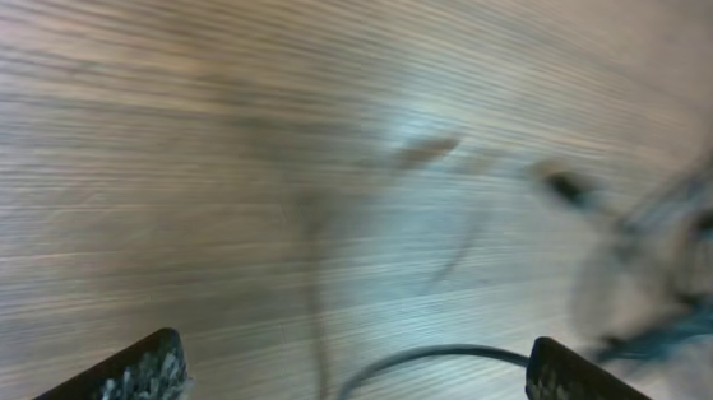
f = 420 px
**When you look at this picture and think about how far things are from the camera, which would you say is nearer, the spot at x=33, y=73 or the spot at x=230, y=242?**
The spot at x=33, y=73 is closest.

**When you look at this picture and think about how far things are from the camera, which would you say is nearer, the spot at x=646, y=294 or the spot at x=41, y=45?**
The spot at x=41, y=45 is closest.

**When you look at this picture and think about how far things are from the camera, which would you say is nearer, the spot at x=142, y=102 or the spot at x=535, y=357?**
The spot at x=535, y=357 is closest.

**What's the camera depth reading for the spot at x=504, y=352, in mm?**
Roughly 266 millimeters.

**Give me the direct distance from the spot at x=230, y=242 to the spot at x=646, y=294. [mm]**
Straight line: 386 millimeters.

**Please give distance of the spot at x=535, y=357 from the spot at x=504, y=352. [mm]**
Around 193 millimeters, point to point.

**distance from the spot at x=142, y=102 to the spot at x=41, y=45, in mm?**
Close to 26 millimeters.

